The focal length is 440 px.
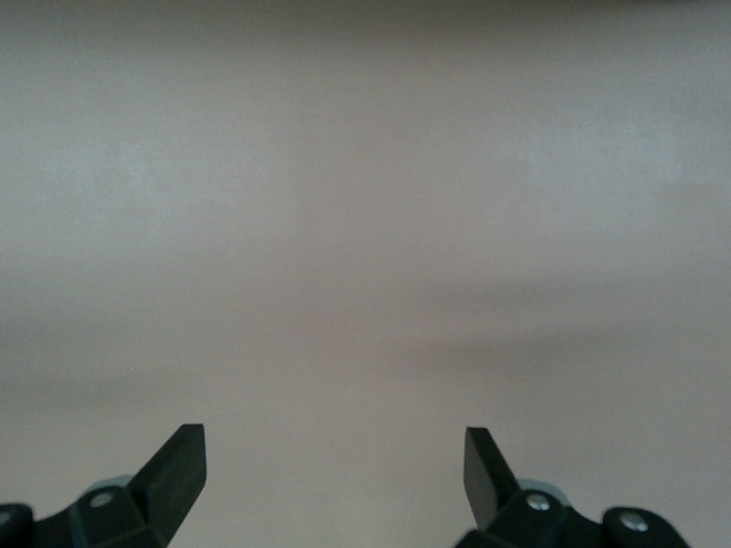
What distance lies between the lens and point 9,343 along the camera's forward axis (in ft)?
1.78

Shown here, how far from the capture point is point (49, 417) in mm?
557

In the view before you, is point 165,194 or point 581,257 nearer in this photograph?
point 165,194

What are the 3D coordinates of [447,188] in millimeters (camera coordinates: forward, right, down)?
(547, 97, -108)

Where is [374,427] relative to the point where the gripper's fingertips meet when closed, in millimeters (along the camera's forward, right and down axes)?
(420, 18, 141)

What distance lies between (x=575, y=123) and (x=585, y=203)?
0.10m

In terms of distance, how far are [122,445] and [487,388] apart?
48.1 cm

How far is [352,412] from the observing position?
1.901 ft

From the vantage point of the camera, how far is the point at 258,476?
0.58 metres

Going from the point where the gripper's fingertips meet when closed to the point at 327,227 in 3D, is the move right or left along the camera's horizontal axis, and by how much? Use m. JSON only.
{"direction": "left", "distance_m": 0.040}

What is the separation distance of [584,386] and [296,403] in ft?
1.26

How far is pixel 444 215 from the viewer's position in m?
0.55

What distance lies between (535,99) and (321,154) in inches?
10.63

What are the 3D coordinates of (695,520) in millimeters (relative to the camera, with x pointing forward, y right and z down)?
(628, 467, 350)

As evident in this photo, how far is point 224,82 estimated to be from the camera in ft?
1.69

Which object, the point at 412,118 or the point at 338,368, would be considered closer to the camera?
the point at 412,118

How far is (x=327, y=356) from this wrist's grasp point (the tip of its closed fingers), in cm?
40.8

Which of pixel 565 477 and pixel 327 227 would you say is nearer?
pixel 327 227

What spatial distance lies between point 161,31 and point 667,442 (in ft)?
2.75

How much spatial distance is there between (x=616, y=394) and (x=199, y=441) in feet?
1.99

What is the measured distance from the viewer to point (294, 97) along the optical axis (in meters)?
0.52

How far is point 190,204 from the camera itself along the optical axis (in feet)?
1.75

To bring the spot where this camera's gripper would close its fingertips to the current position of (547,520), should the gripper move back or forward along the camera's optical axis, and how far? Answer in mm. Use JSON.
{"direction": "back", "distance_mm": 67}

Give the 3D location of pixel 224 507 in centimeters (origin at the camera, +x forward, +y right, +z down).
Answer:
(58.8, -19.3, 31.1)

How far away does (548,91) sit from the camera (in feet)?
1.76
